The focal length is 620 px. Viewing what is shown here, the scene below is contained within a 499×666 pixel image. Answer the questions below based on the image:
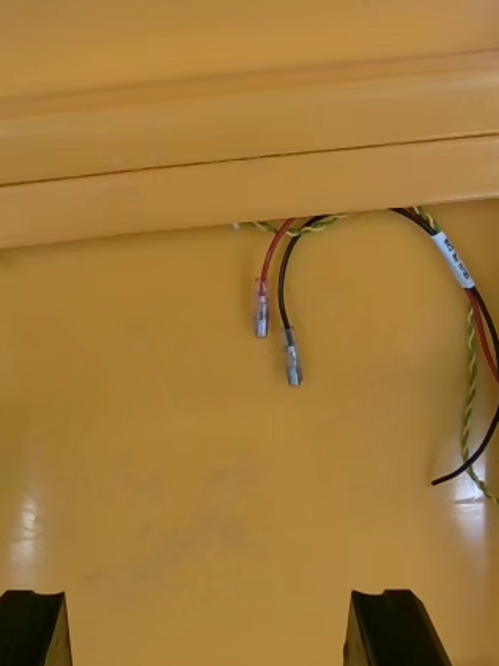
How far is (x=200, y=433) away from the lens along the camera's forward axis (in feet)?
0.806

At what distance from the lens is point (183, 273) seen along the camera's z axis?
22.1 cm

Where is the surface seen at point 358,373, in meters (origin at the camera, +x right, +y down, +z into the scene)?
(0.041, 0.015, 0.241)

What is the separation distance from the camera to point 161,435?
0.803 feet

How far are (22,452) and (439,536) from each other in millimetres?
177

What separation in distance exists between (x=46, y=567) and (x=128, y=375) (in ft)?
0.325

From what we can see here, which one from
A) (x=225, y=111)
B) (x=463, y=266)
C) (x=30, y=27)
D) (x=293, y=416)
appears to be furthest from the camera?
(x=293, y=416)

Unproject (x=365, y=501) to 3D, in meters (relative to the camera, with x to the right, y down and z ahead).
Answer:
(0.048, 0.069, 0.263)

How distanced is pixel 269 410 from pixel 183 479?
4.6 cm

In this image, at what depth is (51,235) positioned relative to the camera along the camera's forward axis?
5.86 inches

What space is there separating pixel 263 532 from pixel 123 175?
174 mm

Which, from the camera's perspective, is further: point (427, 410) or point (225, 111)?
point (427, 410)

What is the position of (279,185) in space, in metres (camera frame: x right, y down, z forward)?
(0.007, -0.036, 0.149)

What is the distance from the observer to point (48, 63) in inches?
7.56

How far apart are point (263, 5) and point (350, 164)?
0.257 feet

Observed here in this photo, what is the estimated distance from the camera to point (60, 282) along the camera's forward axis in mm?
220

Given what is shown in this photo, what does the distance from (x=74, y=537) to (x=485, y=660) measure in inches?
7.81

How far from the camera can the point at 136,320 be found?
0.743ft

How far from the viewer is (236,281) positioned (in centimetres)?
22.4

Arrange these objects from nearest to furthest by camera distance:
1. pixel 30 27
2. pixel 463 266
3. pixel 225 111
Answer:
1. pixel 225 111
2. pixel 30 27
3. pixel 463 266

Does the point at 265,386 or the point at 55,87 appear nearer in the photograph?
the point at 55,87

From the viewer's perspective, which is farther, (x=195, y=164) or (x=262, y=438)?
(x=262, y=438)

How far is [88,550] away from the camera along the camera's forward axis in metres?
0.263
